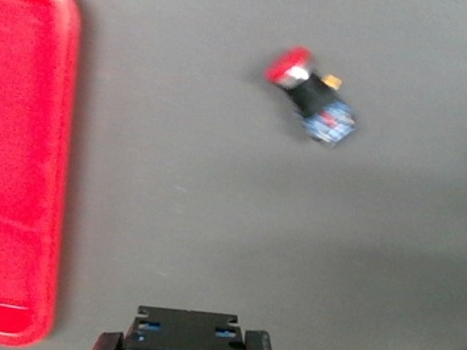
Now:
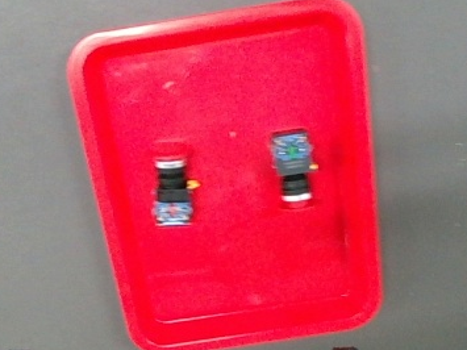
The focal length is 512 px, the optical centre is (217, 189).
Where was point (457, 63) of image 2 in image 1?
[191, 100]
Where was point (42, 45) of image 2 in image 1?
out of view
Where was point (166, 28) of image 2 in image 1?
out of view
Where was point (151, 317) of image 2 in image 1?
out of view
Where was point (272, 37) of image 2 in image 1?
out of view
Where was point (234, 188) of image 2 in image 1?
out of view
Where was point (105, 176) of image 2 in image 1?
out of view
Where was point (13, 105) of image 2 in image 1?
out of view
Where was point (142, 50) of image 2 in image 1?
out of view
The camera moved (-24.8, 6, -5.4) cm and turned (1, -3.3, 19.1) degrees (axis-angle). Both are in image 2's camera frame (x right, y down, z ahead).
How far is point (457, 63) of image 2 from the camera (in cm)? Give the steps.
Same point in image 1: (191, 100)
Lens distortion: small
Without the rotation = (191, 100) rotated by (-1, 3.3, -19.1) degrees = (194, 118)
Shift in x = 194 - 457 = -263 px
Pixels from centre = 194 - 217 = -23 px
Depth = (focal length * move right - pixels from centre * move ahead) / shift = (512 * (-24.8) - (-23) * (-5.4)) / (-263) = (-12697.6 - 124.2) / (-263) = -12821.8 / (-263) = 48.8 cm
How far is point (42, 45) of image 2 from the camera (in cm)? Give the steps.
Same point in image 1: out of view, so can't triangulate
Depth by eye: about 47.2 cm
